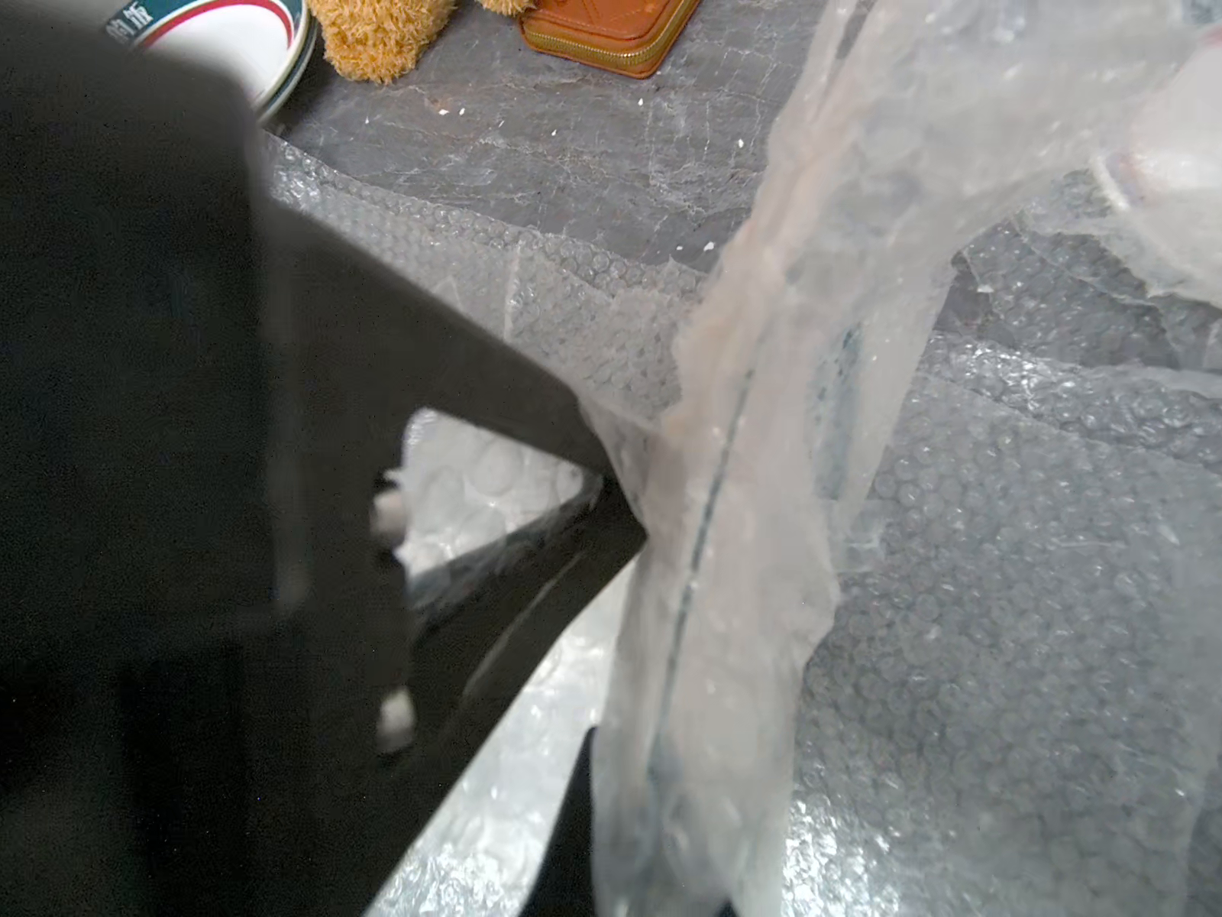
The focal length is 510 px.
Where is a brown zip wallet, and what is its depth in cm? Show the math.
Location: (615, 36)
Opposite edges: (524, 39), (676, 39)
Apparent size = 676 − 524 = 152 px
True size ≈ 10.1 cm
Depth = focal length × true size / apparent size = 510 × 10.1 / 152 = 33.9 cm
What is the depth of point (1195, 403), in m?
0.216
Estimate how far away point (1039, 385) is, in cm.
22.7
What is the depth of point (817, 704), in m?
0.205
